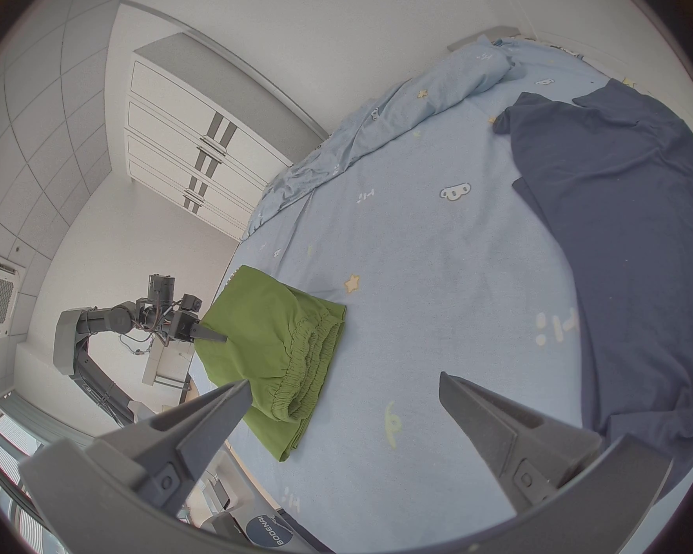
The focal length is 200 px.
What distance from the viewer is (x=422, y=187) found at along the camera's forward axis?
35.6 centimetres

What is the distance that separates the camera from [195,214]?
6.766 feet

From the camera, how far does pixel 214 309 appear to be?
354 millimetres

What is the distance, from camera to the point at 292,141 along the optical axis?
4.360ft

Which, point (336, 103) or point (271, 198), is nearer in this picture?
point (271, 198)

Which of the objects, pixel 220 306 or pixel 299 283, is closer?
pixel 220 306

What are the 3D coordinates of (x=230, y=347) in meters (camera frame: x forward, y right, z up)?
(0.316, -0.204, -0.124)

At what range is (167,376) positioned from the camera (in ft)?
7.568

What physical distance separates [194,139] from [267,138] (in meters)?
0.629

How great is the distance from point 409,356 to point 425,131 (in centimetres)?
53.5

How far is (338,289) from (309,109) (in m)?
1.701

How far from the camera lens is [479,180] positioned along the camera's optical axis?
10.80 inches

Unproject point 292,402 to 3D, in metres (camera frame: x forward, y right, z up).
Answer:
(0.274, -0.081, -0.192)

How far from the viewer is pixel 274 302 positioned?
33.8 cm

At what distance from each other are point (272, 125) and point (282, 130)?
0.086 metres

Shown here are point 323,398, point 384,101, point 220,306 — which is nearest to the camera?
point 323,398

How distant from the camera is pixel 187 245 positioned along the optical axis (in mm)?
2438

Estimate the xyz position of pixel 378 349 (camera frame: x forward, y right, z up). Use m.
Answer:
(0.269, 0.044, -0.100)

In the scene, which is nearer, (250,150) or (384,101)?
(384,101)

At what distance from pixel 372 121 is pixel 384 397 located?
75.1cm

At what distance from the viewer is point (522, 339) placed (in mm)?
158

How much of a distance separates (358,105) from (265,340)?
1708mm

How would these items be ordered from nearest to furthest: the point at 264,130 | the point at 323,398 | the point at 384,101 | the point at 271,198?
1. the point at 323,398
2. the point at 384,101
3. the point at 271,198
4. the point at 264,130
